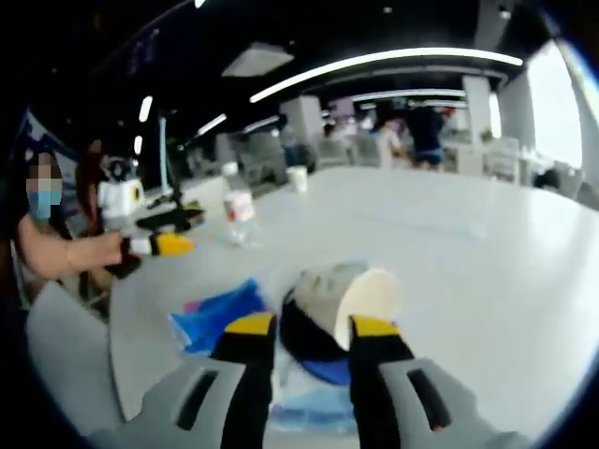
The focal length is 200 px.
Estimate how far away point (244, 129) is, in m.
4.737
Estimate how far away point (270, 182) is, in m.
4.041
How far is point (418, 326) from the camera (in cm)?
17.4
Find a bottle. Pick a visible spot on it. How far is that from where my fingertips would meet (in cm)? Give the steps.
Where the fingertips would meet: pixel (324, 309), depth ≈ 12.8 cm
Bottle: pixel (240, 210), depth ≈ 37.2 cm
Forward = object depth - fingertip depth = 37.2 - 12.8 = 24.4 cm
Right of the fingertips ≈ -14.2 cm
Down from the fingertips ≈ -9.2 cm
Total distance = √(forward² + right² + down²) = √(24.4² + (-14.2)² + (-9.2)²) = 29.7 cm
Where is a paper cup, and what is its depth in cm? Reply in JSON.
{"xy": [331, 294], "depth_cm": 14.2}
